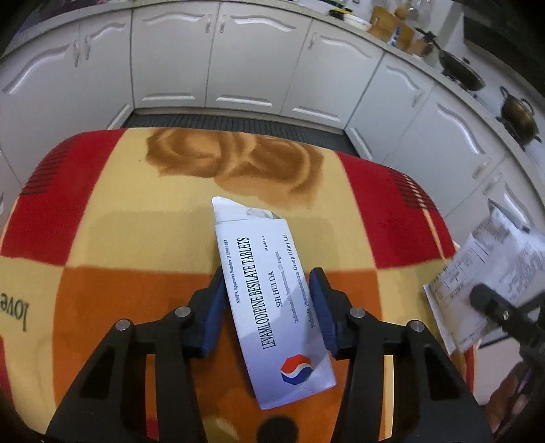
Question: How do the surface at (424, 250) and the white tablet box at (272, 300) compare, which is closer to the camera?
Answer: The white tablet box at (272, 300).

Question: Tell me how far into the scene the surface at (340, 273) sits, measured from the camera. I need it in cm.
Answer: Approximately 15.3 centimetres.

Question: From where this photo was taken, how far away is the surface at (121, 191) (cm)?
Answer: Close to 14.8 centimetres.

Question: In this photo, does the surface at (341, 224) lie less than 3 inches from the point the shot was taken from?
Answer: no

